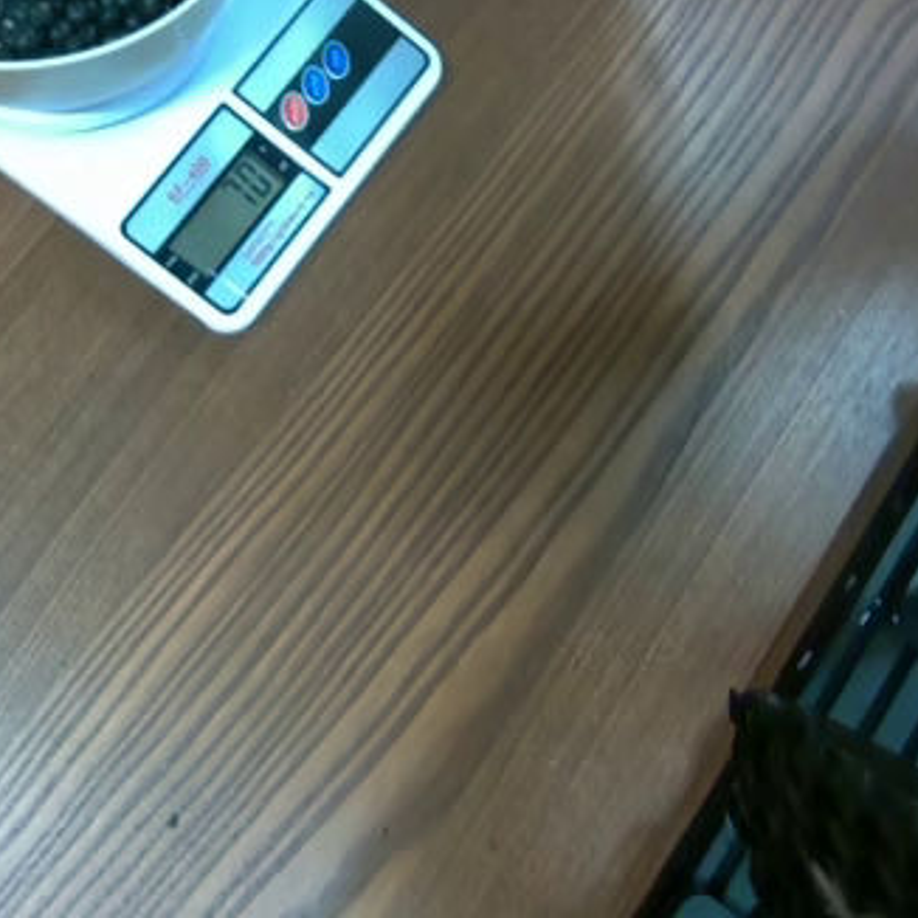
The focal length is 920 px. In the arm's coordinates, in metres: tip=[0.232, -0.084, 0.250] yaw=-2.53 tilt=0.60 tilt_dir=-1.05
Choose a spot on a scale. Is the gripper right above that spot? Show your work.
Scale: at (201, 173)
Where the gripper would land: (279, 597)
Gap right in the image ≈ -0.034 m
Gap up in the image ≈ 0.163 m
Image right, in the arm's axes = (cos(yaw), sin(yaw)) = (cos(-2.53), sin(-2.53)) = (-0.819, -0.574)
Image up, in the arm's axes = (-sin(yaw), cos(yaw)) = (0.574, -0.819)
Move = gap right × image right + gap up × image up = -0.034 × (-0.819, -0.574) + 0.163 × (0.574, -0.819) = (0.121, -0.114) m
Goal = tip + move = (0.232, -0.084) + (0.121, -0.114) = (0.353, -0.198) m
Length of the move = √(0.121² + (-0.114)²) = 0.166 m
Lined up (within 0.02 m)? 0.166 ≥ 0.02, so no
